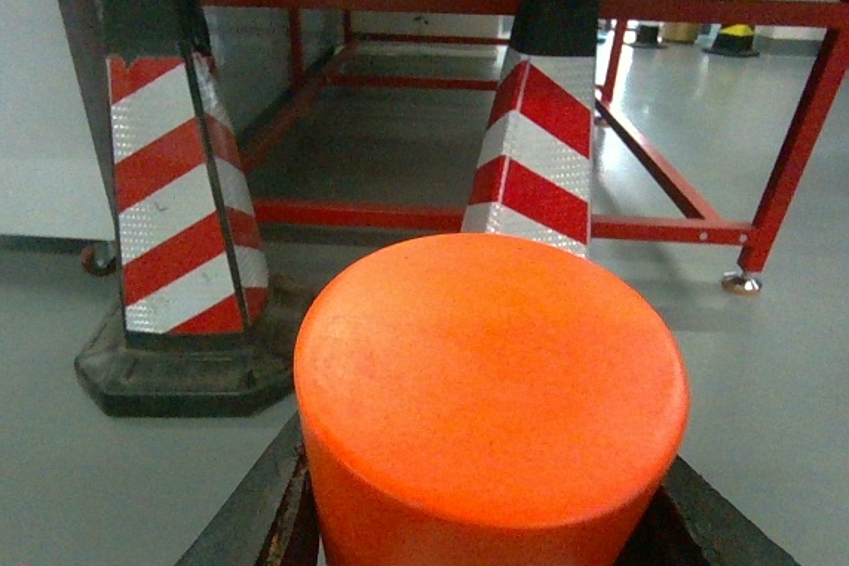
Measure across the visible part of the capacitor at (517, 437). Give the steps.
Real size ≈ 4.1 cm
Edges: (303, 437), (683, 437)
Size in the image = 683 − 303 = 380 px
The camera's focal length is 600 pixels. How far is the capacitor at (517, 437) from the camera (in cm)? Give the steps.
Distance = focal length × real size ÷ size in the image = 600 × 4.1 ÷ 380 = 6.5 cm
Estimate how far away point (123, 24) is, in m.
0.729
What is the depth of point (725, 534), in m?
0.069
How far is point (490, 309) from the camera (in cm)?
7.0
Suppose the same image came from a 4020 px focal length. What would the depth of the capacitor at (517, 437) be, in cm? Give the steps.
Distance = focal length × real size ÷ size in the image = 4020 × 4.1 ÷ 380 = 43.4 cm
